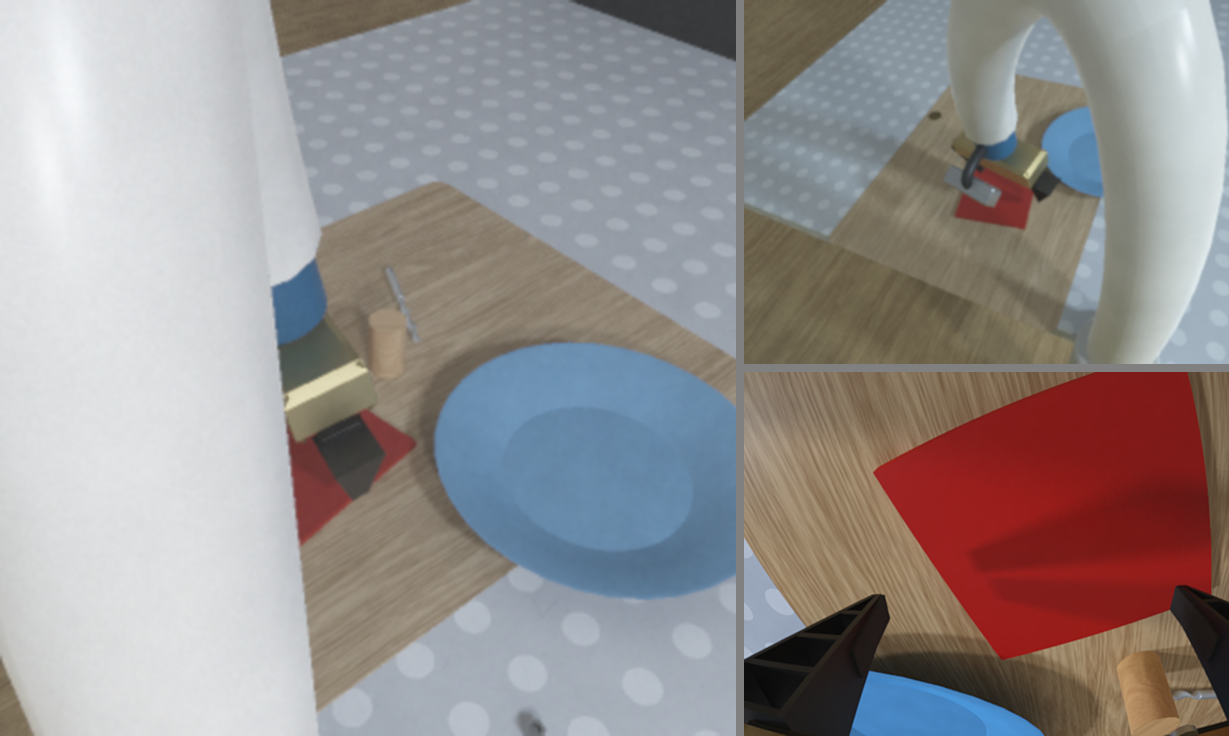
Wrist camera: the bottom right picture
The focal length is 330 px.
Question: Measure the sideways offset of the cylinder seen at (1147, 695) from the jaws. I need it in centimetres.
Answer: right 6.1 centimetres

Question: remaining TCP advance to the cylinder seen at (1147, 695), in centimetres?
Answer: approximately 0.9 centimetres

